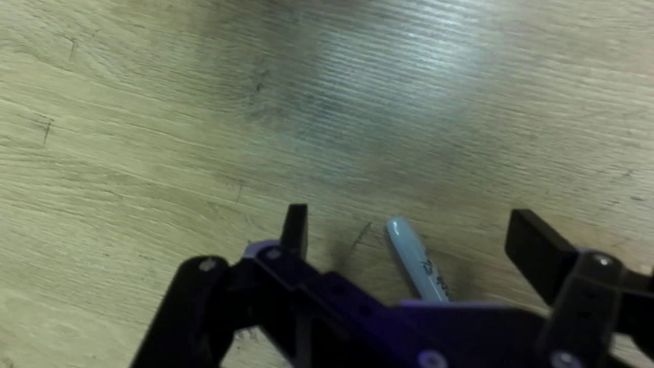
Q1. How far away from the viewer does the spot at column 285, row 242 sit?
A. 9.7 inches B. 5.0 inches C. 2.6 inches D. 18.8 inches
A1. B

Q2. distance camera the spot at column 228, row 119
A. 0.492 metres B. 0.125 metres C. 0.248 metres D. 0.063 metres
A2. C

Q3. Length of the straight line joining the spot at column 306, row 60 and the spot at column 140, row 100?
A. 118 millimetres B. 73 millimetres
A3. A

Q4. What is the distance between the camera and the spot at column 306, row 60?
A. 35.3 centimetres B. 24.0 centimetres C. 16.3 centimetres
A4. B

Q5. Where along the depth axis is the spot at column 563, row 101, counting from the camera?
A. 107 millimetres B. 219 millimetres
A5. B

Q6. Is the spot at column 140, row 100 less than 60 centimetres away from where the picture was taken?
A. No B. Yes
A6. B

